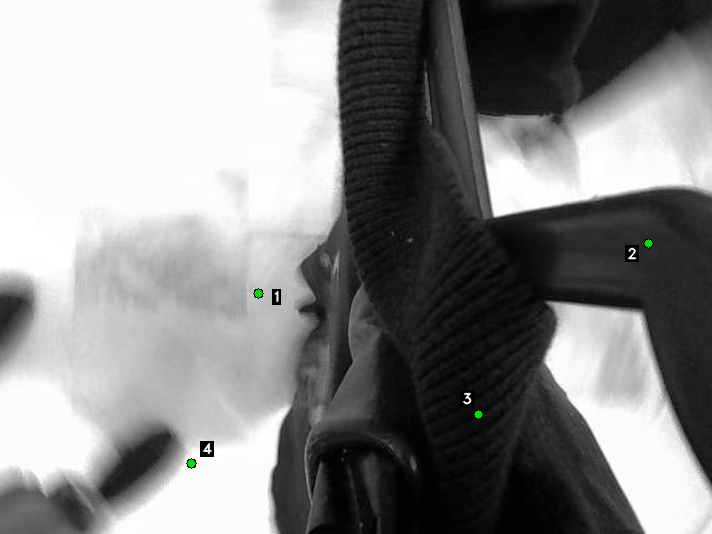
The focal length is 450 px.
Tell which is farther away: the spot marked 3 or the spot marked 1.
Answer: I think the spot marked 1.
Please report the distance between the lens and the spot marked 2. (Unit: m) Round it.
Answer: It's about 0.06 metres away.
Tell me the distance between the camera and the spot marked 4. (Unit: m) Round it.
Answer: Its depth is about 0.63 metres.
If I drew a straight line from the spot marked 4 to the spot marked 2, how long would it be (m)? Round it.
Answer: My estimate is 0.69 metres.
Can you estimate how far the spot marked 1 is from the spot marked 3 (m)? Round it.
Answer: They're about 0.66 metres apart.
